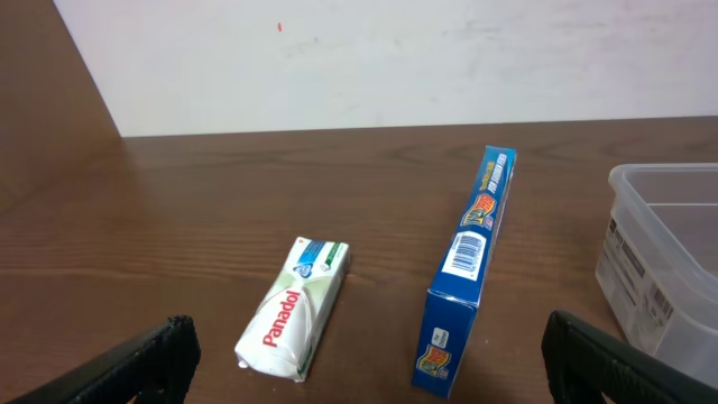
Prompt: Is the blue box at (469, 269) on the right-hand or left-hand side of the white Panadol box at (294, 309) in this picture?
Response: Right.

Prompt: Is the white Panadol box at (294, 309) narrower than 1 inch or not? (Y/N)
Response: N.

